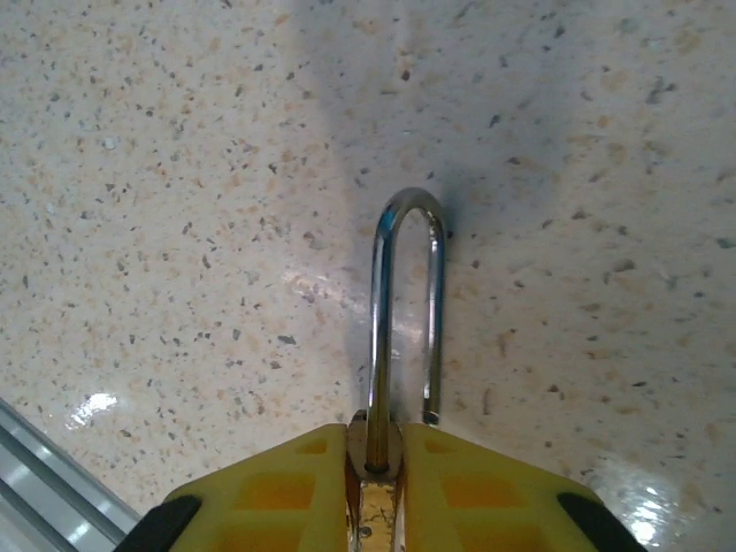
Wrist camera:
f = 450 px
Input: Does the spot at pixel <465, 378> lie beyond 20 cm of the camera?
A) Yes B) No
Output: B)
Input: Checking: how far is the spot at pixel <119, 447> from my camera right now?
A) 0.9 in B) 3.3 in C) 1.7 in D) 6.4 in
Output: D)
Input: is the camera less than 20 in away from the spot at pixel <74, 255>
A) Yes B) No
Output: A)
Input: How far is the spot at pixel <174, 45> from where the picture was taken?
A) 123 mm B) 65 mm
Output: A)
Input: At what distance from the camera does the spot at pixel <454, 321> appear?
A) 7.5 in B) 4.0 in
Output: B)
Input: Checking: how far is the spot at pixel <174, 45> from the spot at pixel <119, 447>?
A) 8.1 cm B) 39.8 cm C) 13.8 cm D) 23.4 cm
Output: C)
